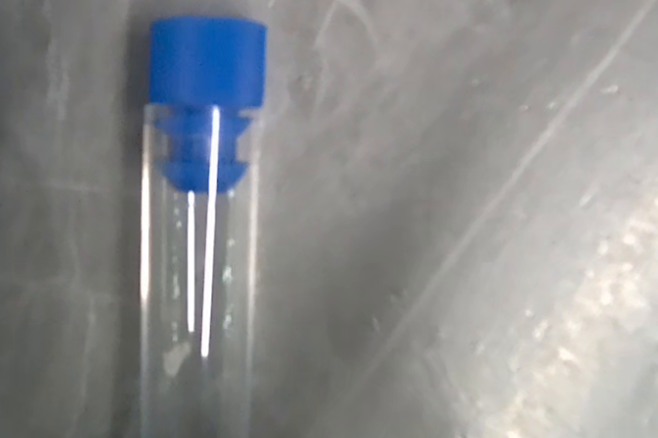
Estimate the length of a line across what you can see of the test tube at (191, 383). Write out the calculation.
Real size ~ 1.6 cm
Opposite edges: (140, 381), (250, 386)
Size in the image = sqrt((250 - 140)**2 + (386 - 381)**2) = 110 px
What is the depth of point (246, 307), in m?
0.093
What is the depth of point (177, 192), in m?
0.093
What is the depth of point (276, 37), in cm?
9.0
